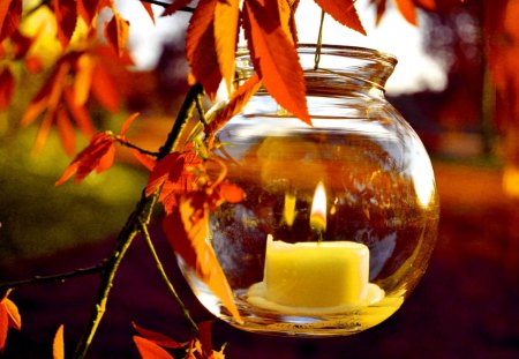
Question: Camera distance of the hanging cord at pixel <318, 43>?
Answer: 0.537 metres.

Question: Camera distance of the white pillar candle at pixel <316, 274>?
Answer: 0.545 metres.

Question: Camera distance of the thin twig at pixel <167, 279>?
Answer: 0.615 metres.

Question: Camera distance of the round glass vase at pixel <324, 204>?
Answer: 0.537 metres.

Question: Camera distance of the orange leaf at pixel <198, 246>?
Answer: 0.508 metres.

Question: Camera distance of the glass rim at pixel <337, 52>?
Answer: 0.541 metres.

